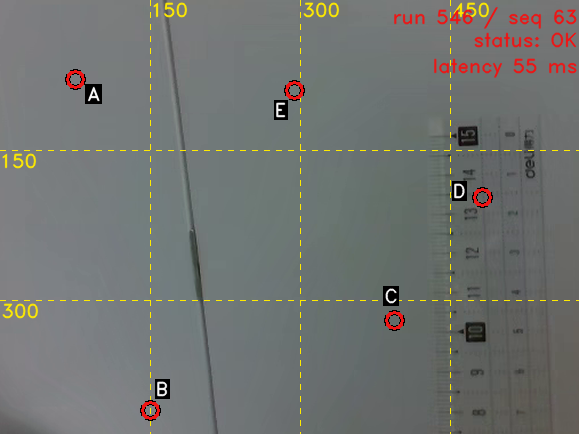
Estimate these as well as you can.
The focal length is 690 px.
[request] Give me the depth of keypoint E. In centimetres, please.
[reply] 38.9 cm
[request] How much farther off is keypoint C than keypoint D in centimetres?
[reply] 5.1 cm
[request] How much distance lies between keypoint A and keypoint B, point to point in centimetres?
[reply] 25.8 cm
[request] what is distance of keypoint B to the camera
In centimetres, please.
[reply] 54.1 cm
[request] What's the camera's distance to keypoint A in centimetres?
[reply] 53.2 cm
